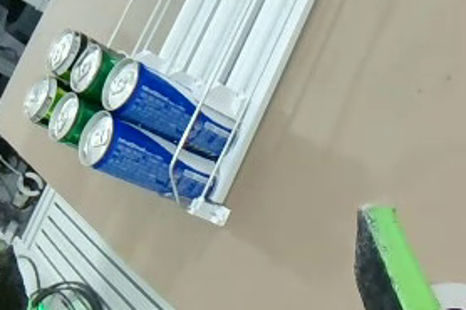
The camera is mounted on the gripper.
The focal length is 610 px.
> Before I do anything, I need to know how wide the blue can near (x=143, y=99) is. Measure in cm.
About 4.7 cm.
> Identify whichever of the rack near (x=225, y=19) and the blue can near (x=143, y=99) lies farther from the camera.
The rack.
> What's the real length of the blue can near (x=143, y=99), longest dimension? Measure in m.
About 0.136 m.
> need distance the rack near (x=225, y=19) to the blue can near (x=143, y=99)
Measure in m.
About 0.207 m.
